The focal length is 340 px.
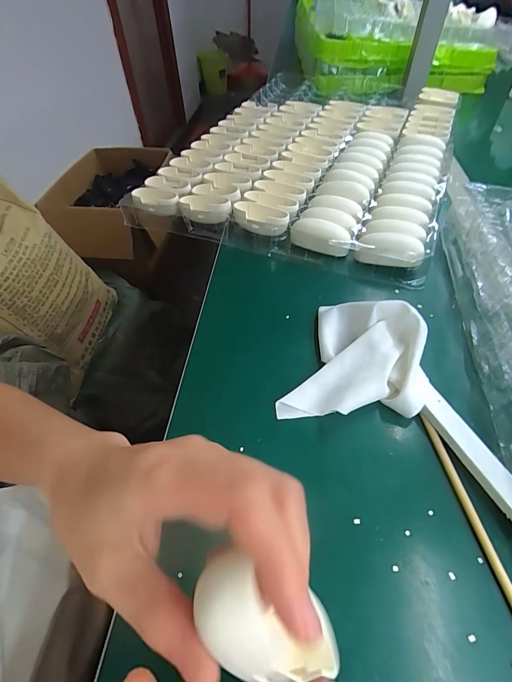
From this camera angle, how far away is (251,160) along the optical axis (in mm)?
495

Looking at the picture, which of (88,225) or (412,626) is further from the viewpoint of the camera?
(88,225)

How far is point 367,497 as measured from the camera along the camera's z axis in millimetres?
223

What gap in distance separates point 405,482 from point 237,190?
14.59 inches

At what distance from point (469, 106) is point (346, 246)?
85.4 cm

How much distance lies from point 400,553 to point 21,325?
827 millimetres

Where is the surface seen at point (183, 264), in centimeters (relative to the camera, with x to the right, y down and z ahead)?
(-24.3, -25.6, 112.5)

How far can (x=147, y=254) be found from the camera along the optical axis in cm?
113.7

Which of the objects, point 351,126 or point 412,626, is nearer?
point 412,626

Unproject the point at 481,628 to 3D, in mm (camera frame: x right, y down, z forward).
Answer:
(120, 153, 179)

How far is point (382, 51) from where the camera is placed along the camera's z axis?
29.18 inches

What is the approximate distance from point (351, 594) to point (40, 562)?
27.9cm

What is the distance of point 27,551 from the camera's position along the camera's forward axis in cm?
30.8

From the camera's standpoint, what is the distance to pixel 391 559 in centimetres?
20.0

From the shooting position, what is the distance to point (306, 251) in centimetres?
38.8

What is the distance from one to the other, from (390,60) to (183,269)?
2.528 feet

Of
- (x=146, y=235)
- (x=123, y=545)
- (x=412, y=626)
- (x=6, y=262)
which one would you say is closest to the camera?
(x=123, y=545)

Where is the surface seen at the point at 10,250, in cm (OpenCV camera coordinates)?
(-51.6, -19.1, 70.5)

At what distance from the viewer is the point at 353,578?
0.20 meters

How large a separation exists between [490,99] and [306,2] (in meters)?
0.65

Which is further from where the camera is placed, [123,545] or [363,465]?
[363,465]

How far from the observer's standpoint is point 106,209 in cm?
105.7

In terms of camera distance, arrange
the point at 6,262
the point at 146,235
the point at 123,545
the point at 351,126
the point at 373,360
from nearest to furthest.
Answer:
the point at 123,545, the point at 373,360, the point at 351,126, the point at 6,262, the point at 146,235
